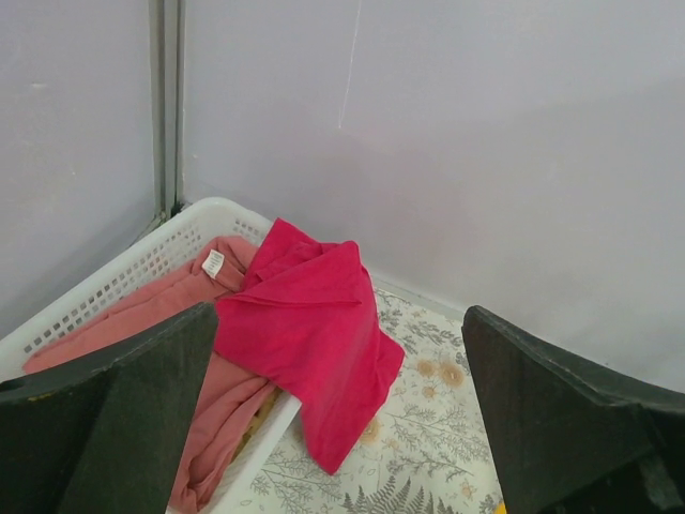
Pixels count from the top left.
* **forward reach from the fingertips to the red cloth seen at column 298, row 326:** 0.175 m
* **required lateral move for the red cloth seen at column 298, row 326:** left
